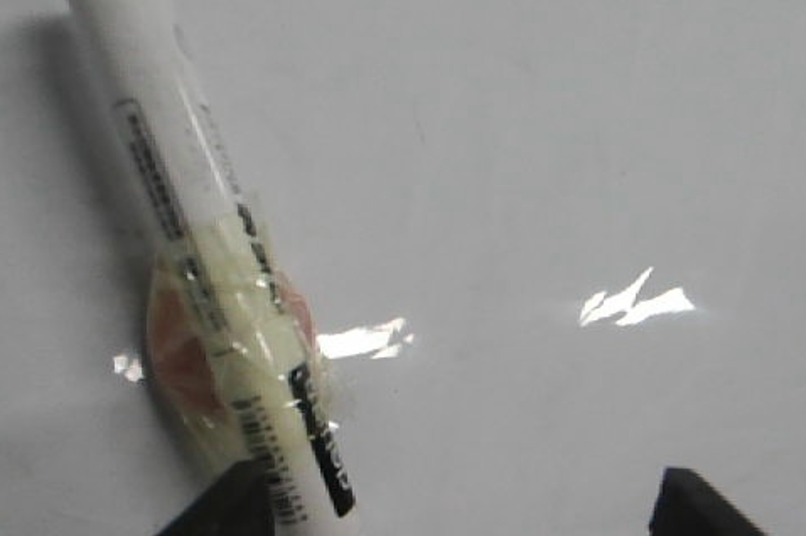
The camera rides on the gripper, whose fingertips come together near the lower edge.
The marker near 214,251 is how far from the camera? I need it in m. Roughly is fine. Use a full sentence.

The marker near 214,251 appears at a camera distance of 0.14 m.

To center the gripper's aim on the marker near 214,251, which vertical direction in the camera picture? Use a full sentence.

To be aimed dead at the marker near 214,251, I should move in my camera view up.

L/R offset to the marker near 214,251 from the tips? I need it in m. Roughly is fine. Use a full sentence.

For the fingers to line up with the marker near 214,251, the hand should shift 0.04 m left.

